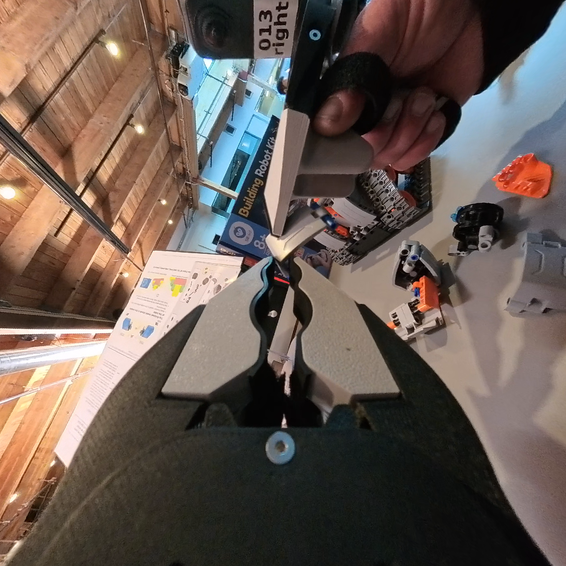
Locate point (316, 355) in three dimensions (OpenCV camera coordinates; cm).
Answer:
(1.0, 2.2, 7.4)

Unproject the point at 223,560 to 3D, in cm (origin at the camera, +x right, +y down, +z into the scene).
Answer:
(-0.9, 4.3, 3.6)

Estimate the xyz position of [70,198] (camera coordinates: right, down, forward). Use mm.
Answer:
(-2526, -1006, 2828)

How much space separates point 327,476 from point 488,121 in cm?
34.8

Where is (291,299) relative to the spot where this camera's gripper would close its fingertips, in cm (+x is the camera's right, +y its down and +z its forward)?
(2.3, 6.2, 52.2)

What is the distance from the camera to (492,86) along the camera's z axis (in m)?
0.255

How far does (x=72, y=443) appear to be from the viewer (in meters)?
0.437

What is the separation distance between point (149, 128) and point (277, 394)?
590.2 cm

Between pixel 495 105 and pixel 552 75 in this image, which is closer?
pixel 552 75

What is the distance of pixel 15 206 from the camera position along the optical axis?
2706 mm

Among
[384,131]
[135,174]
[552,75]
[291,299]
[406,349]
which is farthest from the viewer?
[135,174]

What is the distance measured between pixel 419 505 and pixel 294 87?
0.530ft

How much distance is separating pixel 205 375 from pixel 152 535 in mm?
33

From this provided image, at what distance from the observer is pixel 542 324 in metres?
0.146

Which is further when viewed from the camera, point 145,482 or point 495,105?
point 495,105

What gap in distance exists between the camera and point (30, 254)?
9.166 feet

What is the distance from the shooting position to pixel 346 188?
6.75 inches

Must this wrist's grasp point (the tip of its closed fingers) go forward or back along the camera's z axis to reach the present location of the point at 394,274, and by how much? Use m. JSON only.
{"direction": "forward", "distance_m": 0.078}

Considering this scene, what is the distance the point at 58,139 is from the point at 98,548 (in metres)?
4.399

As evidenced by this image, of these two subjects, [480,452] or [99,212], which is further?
[99,212]

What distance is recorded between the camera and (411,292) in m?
0.258

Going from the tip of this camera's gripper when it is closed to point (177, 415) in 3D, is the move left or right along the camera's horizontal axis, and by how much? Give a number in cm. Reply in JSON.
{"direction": "left", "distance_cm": 2.6}

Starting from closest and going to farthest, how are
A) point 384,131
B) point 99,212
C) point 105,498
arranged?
point 105,498 < point 384,131 < point 99,212

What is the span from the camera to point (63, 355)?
333.1cm

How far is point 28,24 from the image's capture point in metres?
2.092

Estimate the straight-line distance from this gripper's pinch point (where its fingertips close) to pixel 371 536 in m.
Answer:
0.127

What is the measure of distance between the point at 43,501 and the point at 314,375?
26.547 ft
